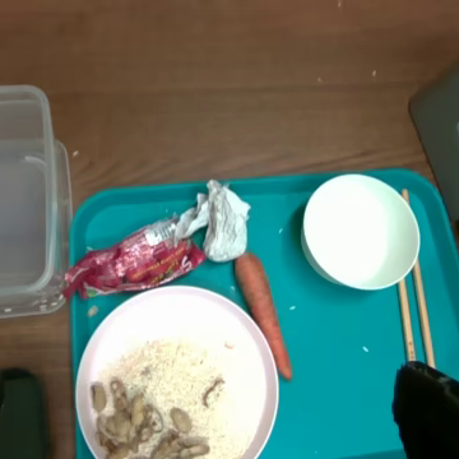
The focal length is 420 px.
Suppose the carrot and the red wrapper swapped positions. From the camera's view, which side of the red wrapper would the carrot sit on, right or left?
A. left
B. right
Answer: A. left
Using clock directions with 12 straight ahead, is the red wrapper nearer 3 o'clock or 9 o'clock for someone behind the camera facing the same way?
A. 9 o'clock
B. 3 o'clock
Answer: A. 9 o'clock
